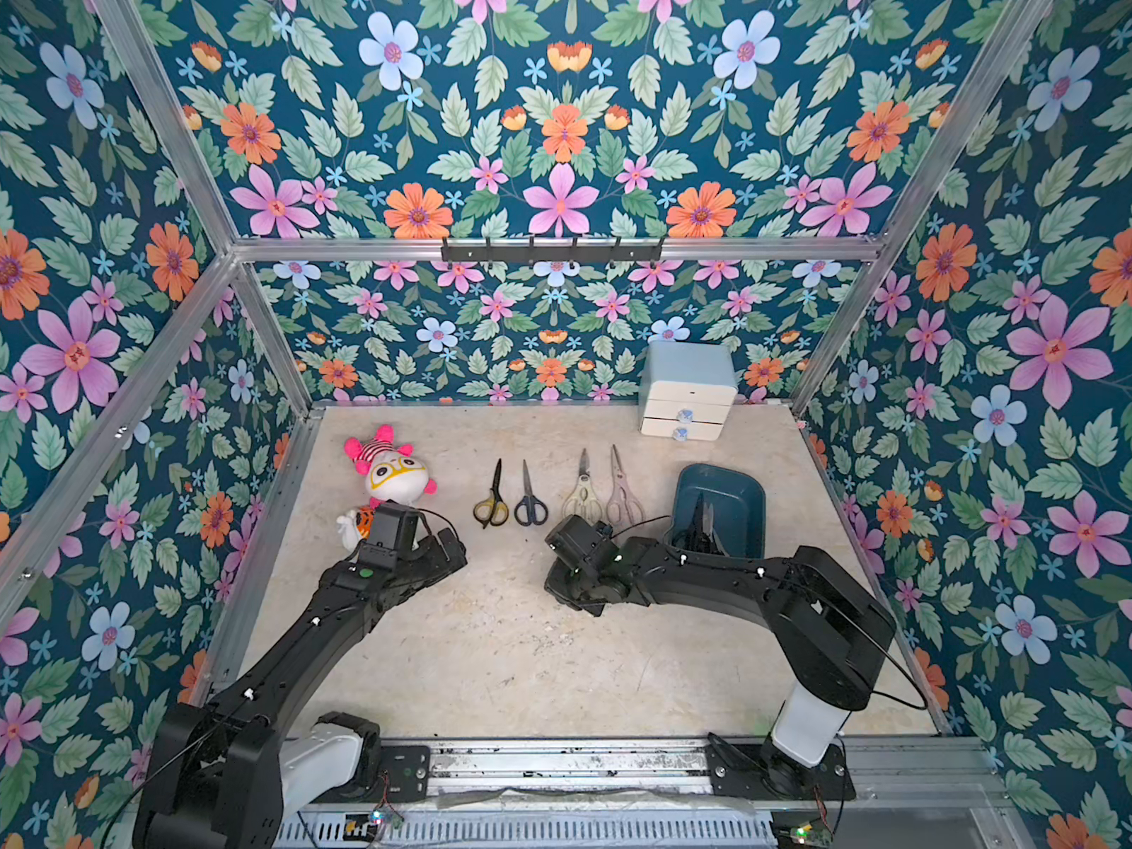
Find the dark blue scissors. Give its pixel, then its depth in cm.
(530, 509), 104.8 cm
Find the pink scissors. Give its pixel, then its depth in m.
(622, 507), 1.050 m
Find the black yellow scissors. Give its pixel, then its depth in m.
(493, 509), 1.036 m
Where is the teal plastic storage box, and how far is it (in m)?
(714, 506), 1.042 m
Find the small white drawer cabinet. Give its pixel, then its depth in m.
(685, 388), 1.060 m
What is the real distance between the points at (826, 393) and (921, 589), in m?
0.46
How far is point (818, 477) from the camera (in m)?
1.10
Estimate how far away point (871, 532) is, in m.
1.03
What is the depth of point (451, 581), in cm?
94.9
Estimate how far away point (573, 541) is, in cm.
70.9
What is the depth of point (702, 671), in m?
0.85
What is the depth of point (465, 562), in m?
0.78
